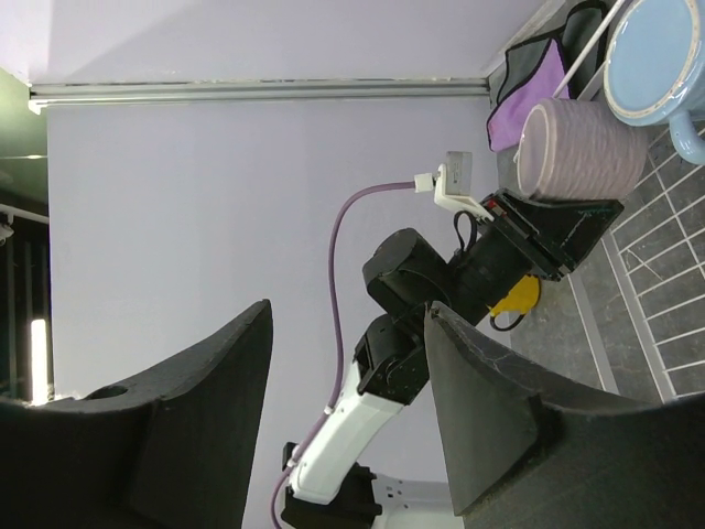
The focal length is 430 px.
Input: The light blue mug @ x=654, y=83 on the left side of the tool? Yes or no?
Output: No
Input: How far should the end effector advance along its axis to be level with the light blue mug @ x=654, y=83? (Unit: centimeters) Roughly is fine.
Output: 22
